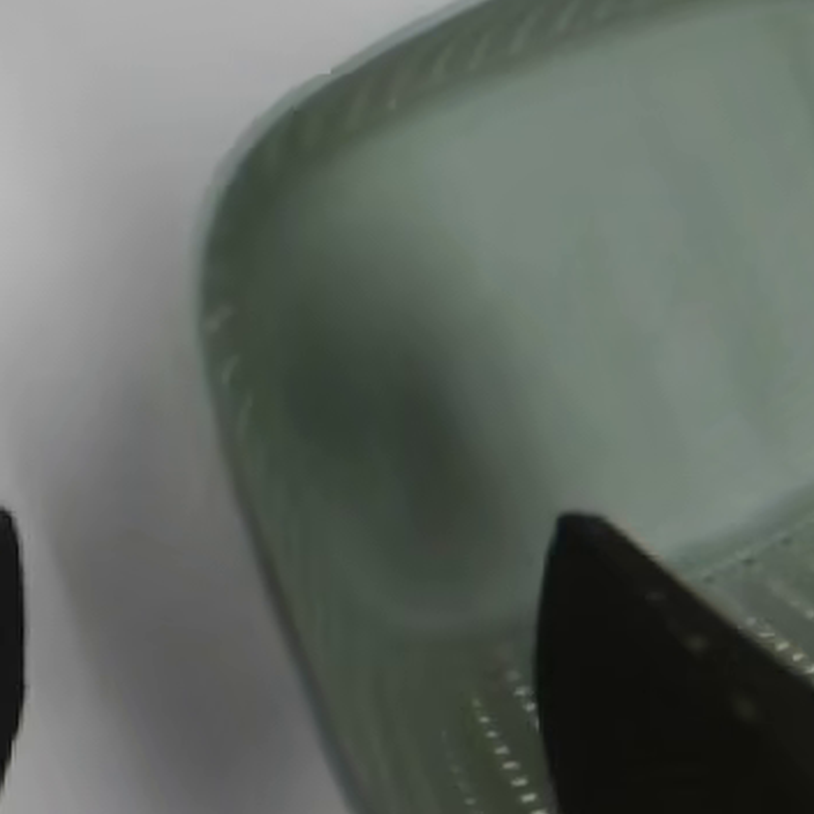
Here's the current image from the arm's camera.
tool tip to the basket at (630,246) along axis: 6 in
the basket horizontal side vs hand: right
